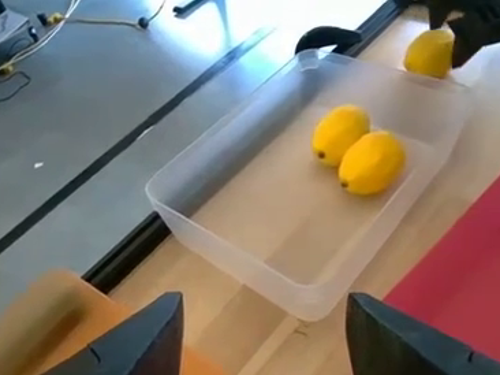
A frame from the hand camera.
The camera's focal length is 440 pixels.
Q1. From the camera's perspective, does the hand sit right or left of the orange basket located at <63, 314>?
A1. right

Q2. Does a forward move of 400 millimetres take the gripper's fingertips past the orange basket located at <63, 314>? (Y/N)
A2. Y

